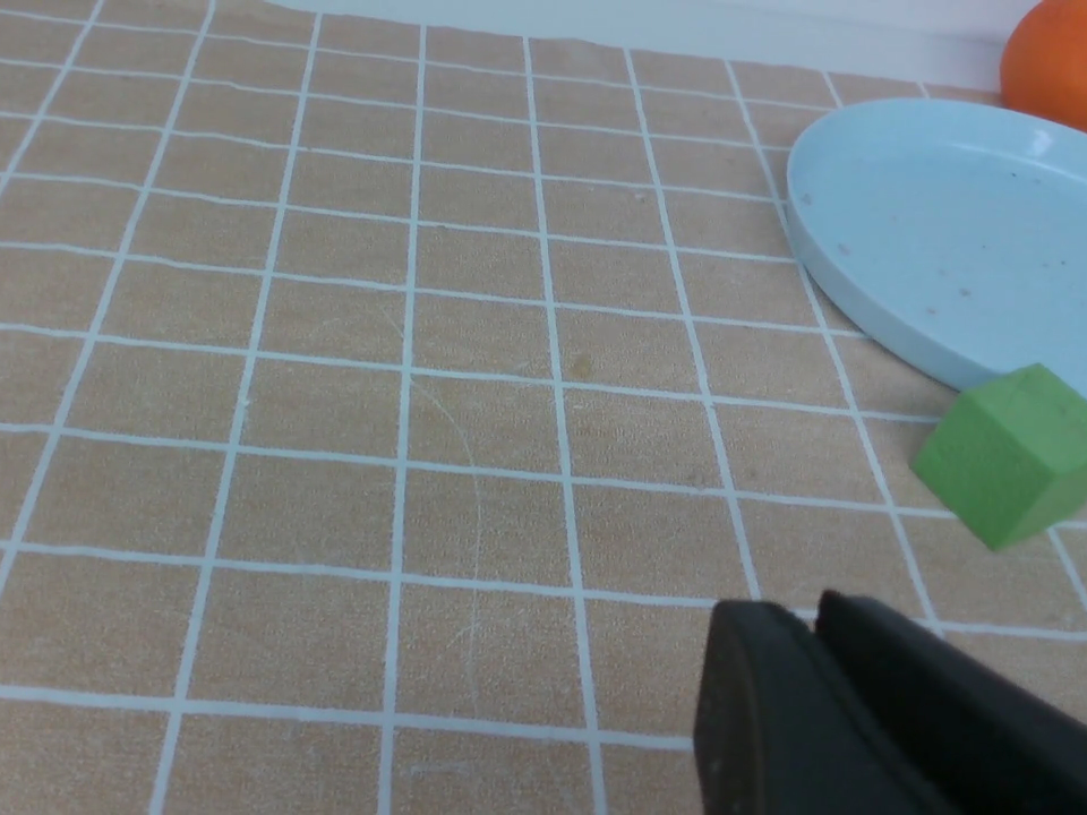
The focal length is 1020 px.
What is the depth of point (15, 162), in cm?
36.9
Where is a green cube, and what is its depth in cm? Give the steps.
Location: (1017, 452)
Opposite edges: (961, 519), (1073, 390)
Span in pixels = √((1073 − 961)² + (519 − 390)²) = 171 px
Actual span ≈ 4.7 cm
Depth = focal length × actual span / span in pixels = 1020 × 4.7 / 171 = 28.0 cm
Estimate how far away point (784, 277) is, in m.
0.38
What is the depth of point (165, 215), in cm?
35.8
